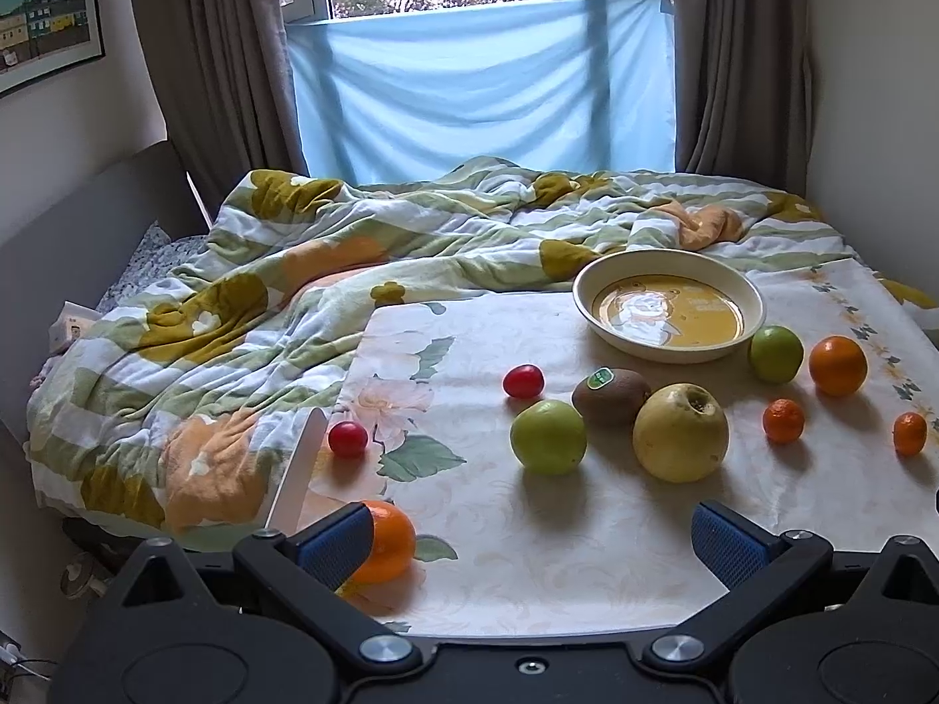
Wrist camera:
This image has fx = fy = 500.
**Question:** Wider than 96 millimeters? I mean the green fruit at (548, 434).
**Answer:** No

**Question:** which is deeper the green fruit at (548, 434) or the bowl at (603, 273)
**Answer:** The bowl

